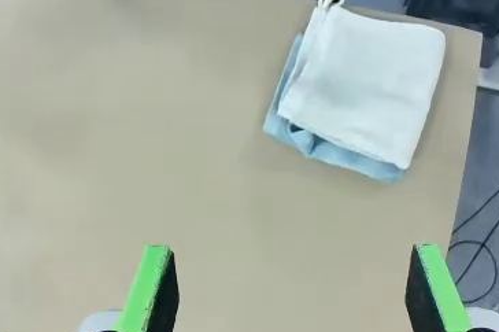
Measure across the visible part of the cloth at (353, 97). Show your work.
Actual size ≈ 19.7 cm
Opposite edges: (330, 164), (380, 21)
Size in pixels = √((380 − 330)² + (164 − 21)²) = 151 px
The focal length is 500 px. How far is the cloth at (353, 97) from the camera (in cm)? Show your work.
Distance = focal length × actual size ÷ size in pixels = 500 × 19.7 ÷ 151 = 65.2 cm
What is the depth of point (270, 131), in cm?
63.1
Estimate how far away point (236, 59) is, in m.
0.68
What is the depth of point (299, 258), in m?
0.62
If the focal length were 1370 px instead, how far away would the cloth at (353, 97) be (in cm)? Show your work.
Distance = focal length × actual size ÷ size in pixels = 1370 × 19.7 ÷ 151 = 178.7 cm
